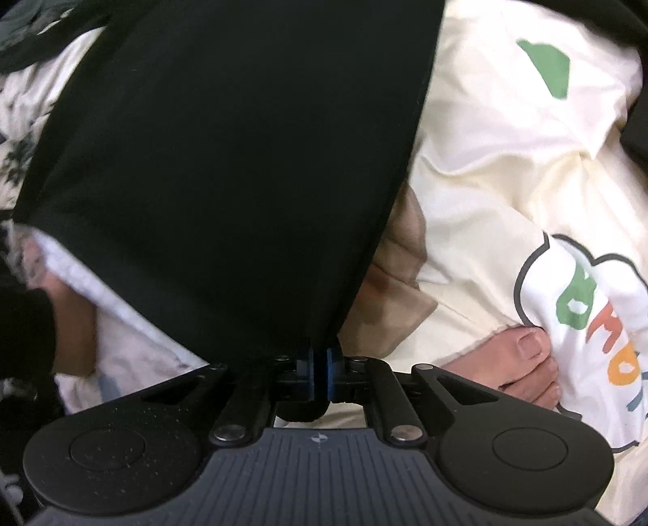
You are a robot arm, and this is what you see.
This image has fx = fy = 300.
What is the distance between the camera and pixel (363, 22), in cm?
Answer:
14
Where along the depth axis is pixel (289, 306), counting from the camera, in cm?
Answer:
16
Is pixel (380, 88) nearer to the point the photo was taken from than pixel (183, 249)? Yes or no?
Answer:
yes
